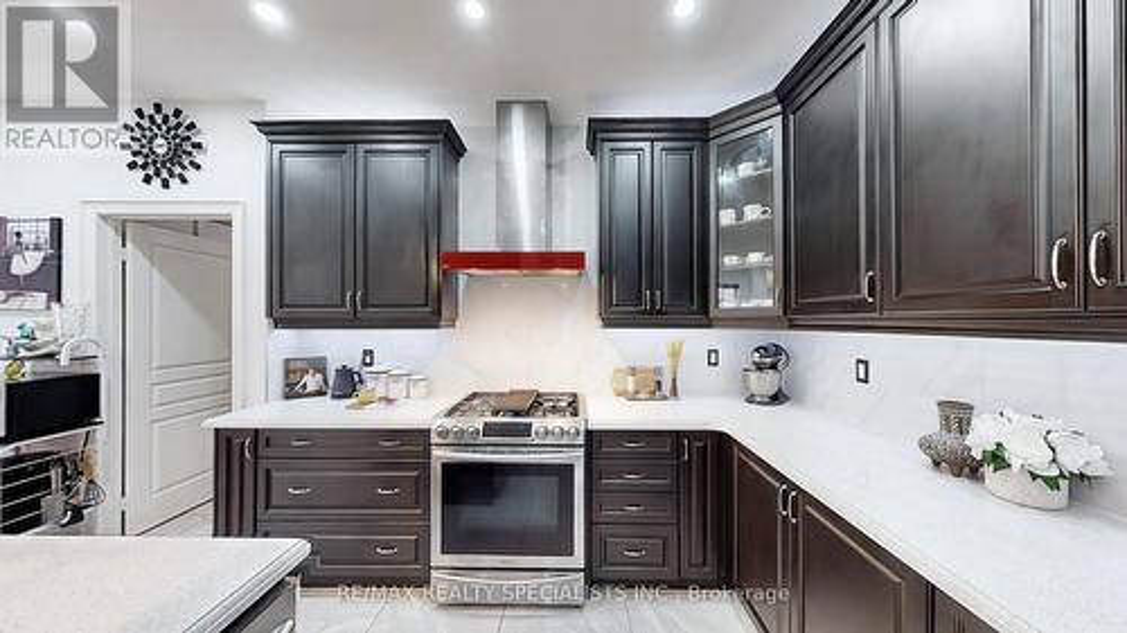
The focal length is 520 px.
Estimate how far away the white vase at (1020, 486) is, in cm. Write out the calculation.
Endpoints: (983, 480), (1069, 498)
True span ≈ 23.2 cm
Span in the image = √((1069 − 983)² + (498 − 480)²) = 88 px
Distance = focal length × true span ÷ span in the image = 520 × 23.2 ÷ 88 = 137.1 cm
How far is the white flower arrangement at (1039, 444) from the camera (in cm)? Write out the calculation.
Endpoints: (970, 427), (1111, 473)
True span ≈ 38.3 cm
Span in the image = √((1111 − 970)² + (473 − 427)²) = 148 px
Distance = focal length × true span ÷ span in the image = 520 × 38.3 ÷ 148 = 134.6 cm
